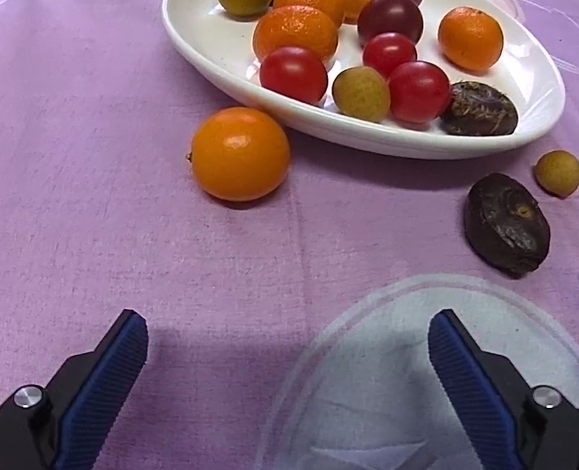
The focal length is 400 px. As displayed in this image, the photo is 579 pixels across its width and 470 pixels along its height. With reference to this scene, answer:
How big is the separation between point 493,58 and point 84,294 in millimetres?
259

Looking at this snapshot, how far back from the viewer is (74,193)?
0.15 metres

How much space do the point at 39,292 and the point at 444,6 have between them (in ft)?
1.10

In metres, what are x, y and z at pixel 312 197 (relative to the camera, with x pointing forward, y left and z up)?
(0.166, -0.010, 0.016)

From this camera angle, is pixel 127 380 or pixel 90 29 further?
pixel 90 29

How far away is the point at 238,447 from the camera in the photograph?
0.11m

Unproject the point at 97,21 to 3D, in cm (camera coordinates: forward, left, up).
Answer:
(22.7, 13.6, 14.8)

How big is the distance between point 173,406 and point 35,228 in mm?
94

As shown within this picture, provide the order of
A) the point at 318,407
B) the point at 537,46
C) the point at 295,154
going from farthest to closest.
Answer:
the point at 537,46 > the point at 295,154 > the point at 318,407

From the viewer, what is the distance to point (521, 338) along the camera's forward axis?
140mm

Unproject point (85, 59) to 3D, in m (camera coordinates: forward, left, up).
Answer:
(0.203, 0.126, 0.105)

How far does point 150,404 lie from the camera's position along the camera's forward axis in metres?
0.12

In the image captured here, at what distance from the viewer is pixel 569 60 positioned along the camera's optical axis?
0.27m

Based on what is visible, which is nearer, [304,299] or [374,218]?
[304,299]

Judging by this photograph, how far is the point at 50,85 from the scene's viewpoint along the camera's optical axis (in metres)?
0.19

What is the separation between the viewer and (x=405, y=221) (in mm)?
165

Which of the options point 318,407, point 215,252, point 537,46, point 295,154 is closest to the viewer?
point 318,407

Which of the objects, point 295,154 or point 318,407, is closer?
point 318,407

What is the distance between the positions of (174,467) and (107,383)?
42 mm

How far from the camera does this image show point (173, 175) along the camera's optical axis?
0.540ft

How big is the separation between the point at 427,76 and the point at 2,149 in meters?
0.21

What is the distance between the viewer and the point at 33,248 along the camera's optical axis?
0.14 meters

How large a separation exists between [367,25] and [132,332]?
0.20 meters
